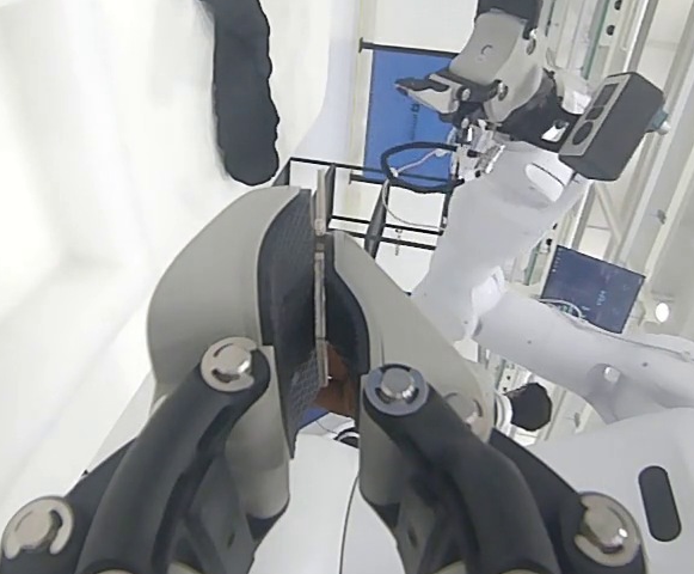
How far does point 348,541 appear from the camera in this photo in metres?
0.523

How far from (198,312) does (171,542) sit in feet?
0.142

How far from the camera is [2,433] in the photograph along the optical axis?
0.208 m

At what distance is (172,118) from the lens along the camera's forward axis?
36.3cm

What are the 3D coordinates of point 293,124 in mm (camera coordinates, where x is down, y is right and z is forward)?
(-190, -63, 658)

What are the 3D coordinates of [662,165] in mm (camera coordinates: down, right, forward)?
(-1033, 2684, 4864)

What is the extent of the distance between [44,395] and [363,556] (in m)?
0.375

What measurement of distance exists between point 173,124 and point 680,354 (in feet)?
1.754

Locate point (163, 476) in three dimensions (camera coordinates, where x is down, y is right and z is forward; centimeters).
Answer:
(2.5, -2.5, 7.8)

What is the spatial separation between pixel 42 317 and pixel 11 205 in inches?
1.95

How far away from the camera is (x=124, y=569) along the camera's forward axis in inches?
2.62

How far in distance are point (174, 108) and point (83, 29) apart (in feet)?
0.595

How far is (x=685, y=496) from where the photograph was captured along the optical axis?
0.453m

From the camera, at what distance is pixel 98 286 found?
9.75 inches

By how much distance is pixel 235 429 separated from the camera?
0.295ft

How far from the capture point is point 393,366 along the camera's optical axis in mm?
96

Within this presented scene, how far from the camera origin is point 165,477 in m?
0.077

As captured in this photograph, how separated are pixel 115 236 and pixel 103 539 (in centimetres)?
19.6
